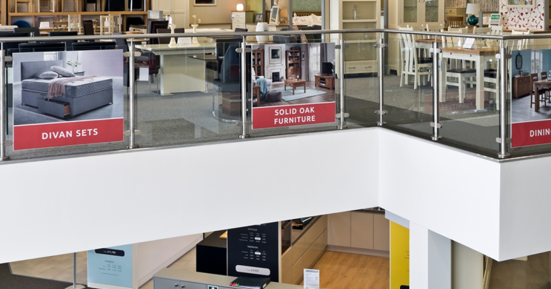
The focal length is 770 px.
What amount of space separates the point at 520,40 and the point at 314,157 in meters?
1.96

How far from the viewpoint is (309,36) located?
6549 millimetres

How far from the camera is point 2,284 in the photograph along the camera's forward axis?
12544 mm

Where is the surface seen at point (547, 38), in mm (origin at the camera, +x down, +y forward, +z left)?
(-793, 5755, -2037)

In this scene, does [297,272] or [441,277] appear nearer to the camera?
[441,277]

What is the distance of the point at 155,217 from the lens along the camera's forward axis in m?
6.01

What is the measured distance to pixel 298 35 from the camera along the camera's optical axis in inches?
252

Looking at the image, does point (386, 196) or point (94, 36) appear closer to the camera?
point (94, 36)

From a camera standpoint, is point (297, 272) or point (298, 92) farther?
point (297, 272)

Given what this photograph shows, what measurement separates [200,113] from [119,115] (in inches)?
26.7

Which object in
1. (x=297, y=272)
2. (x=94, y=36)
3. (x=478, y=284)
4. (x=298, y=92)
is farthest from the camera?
(x=297, y=272)

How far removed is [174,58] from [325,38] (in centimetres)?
139

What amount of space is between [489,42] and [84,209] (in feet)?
10.5

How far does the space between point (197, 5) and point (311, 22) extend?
2.96 metres

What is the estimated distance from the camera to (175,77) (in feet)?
19.6

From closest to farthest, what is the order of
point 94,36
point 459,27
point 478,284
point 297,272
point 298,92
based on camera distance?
point 94,36 < point 298,92 < point 478,284 < point 297,272 < point 459,27

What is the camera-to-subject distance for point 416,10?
1387 cm

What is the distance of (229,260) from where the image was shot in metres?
11.4

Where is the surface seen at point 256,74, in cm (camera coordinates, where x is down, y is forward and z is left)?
(-57, 631, 15)

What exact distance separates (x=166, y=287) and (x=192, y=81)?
4119 mm

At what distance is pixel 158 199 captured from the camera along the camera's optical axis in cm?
600

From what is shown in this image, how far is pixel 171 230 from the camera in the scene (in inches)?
239

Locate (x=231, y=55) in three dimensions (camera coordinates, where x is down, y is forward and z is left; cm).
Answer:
(-71, 617, 35)
